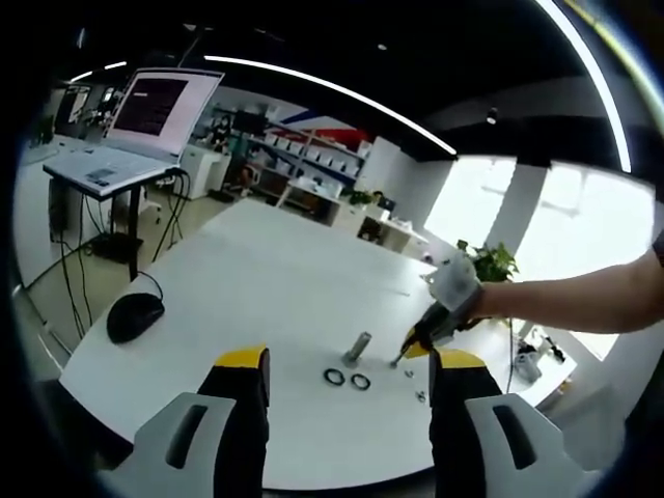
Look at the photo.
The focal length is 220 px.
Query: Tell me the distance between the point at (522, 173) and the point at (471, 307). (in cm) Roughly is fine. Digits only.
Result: 367
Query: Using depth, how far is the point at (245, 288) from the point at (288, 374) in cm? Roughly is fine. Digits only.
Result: 21
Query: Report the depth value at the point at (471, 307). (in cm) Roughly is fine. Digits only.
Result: 28
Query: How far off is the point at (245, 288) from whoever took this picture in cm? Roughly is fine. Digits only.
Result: 42
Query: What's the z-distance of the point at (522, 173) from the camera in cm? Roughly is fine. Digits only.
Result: 245
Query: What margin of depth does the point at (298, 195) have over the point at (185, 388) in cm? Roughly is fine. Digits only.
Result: 434
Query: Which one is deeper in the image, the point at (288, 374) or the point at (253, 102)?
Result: point at (253, 102)
